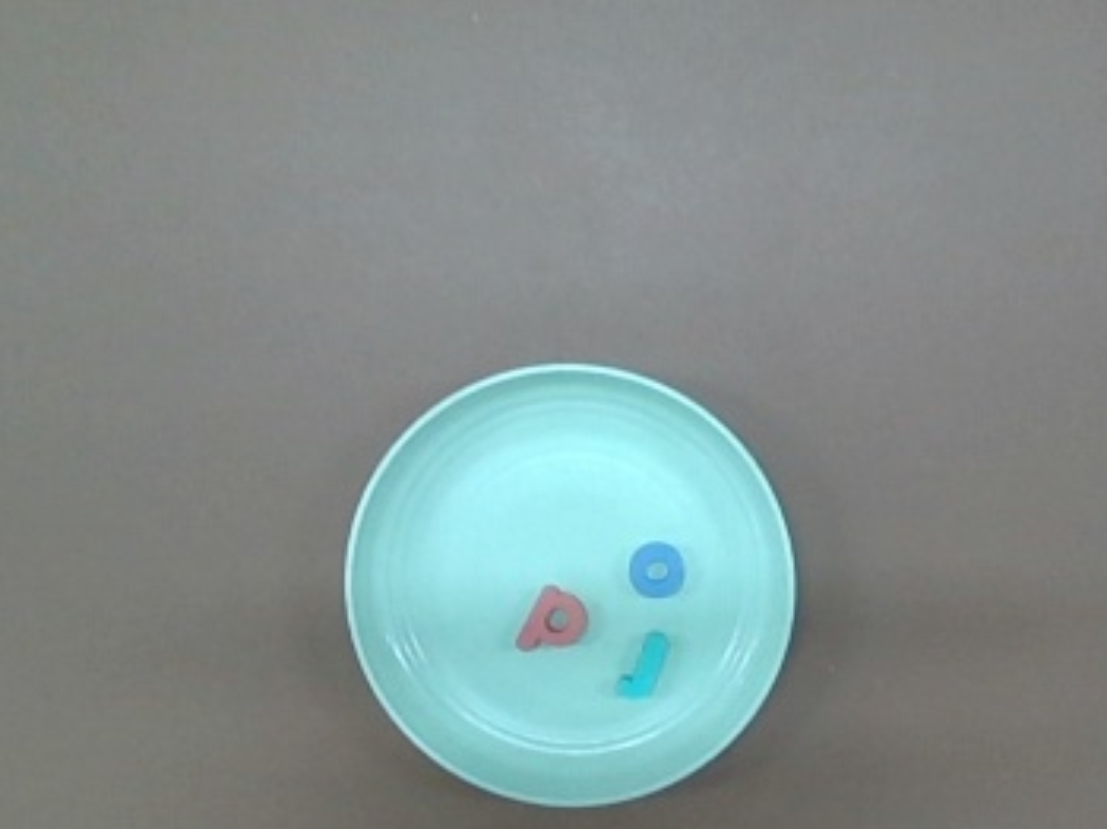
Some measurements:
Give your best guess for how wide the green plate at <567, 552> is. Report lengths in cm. 19.6
